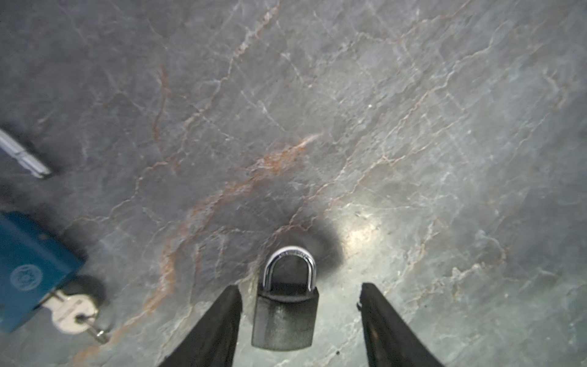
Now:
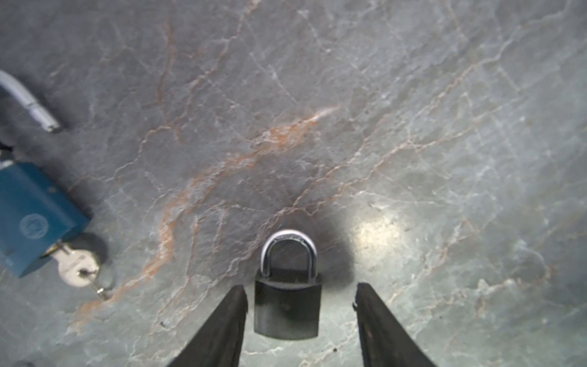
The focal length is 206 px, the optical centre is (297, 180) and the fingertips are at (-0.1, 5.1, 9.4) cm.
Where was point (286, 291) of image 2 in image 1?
[288, 304]
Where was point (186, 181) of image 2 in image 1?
[185, 212]
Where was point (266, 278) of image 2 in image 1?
[267, 292]
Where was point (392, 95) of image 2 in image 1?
[366, 120]
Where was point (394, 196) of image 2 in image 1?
[376, 204]
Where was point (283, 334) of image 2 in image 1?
[284, 345]
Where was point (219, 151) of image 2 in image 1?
[217, 181]
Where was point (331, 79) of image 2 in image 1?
[315, 110]
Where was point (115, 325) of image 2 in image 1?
out of view
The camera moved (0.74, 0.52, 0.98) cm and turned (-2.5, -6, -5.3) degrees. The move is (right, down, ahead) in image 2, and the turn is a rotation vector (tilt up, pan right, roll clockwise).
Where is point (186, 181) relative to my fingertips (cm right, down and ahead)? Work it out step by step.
In image 1: (185, 212)
Lens distortion: small
Without the rotation = (185, 212) rotated by (2.5, 6, 5.3) degrees = (210, 193)
Parallax in x = 210 - 186 = 24 px
Pixels from centre = 210 - 297 = -87 px
Depth = (focal length × move right - pixels from centre × move ahead) / parallax = (206 × 0.74 - (-87) × 0.98) / 24 = (152.44 - (-85.26)) / 24 = 237.7 / 24 = 9.9 cm
Right of the camera = (x - centre x) × depth / focal length = (186 - 297) × 9.9 / 206 = -5.3 cm
Down from the camera = (y - centre y) × depth / focal length = (181 - 180) × 9.9 / 206 = 0.0 cm
From the fingertips = (right, down, depth) - fingertips = (-5.3, 0.0, 9.9) - (-0.1, 5.1, 9.4) = (-5.2, -5.1, 0.5) cm
Between the fingers? no
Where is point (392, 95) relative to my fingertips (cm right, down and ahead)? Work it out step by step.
In image 1: (366, 120)
Lens distortion: small
Without the rotation = (366, 120) rotated by (2.5, 6, 5.3) degrees = (398, 115)
Parallax in y = 115 - 95 = 20 px
Pixels from centre = 115 - 180 = -65 px
Depth = (focal length × move down - pixels from centre × move ahead) / parallax = (206 × 0.52 - (-65) × 0.98) / 20 = (107.12 - (-63.7)) / 20 = 170.82 / 20 = 8.5 cm
Right of the camera ≈ 3.9 cm
Down from the camera ≈ -3.3 cm
From the fingertips = (right, down, depth) - fingertips = (3.9, -3.3, 8.5) - (-0.1, 5.1, 9.4) = (4.0, -8.4, -0.9) cm
Between the fingers? no
